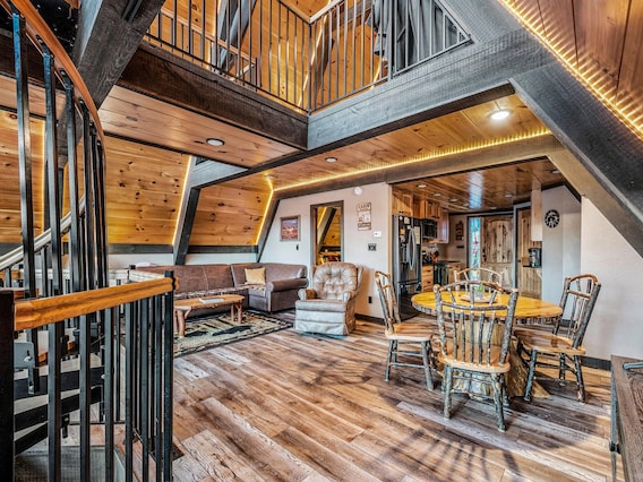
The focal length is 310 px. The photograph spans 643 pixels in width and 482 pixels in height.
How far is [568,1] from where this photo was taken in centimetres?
126

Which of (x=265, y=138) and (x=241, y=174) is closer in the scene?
(x=265, y=138)

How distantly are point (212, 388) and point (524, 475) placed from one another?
7.48 ft

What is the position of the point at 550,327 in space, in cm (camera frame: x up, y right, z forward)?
(-133, 354, 466)

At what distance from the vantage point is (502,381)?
2.25m

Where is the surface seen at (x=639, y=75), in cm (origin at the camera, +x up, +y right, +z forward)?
(66, 126, 118)

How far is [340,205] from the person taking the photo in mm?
5377

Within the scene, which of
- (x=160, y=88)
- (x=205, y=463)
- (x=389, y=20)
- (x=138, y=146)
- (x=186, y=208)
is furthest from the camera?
(x=186, y=208)

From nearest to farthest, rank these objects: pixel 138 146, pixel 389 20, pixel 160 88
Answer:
pixel 160 88
pixel 389 20
pixel 138 146

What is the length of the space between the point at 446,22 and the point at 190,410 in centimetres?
356

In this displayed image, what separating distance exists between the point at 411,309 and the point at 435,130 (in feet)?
10.1

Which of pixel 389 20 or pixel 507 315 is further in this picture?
pixel 389 20

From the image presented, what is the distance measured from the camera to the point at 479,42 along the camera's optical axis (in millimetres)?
1911

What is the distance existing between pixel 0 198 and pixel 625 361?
6.00m

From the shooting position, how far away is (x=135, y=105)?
240cm

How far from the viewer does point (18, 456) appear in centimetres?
168

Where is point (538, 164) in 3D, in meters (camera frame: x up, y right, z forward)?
(0.90, 2.56, 3.57)

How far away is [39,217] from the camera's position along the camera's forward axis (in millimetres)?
4144

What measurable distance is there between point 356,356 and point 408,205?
2881mm

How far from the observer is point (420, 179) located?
169 inches

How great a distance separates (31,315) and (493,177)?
4.67m

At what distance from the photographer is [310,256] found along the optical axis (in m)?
5.90
